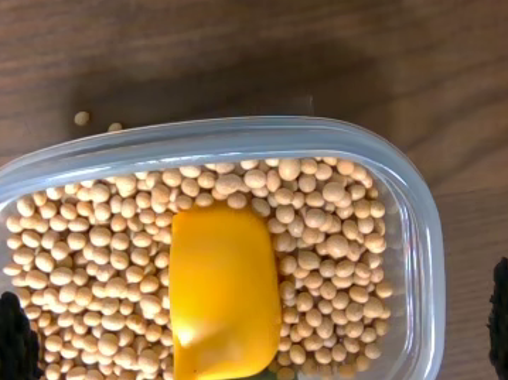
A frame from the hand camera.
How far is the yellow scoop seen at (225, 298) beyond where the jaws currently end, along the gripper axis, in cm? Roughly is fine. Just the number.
5

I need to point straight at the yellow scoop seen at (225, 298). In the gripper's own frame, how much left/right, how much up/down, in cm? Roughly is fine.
left 1 / down 4

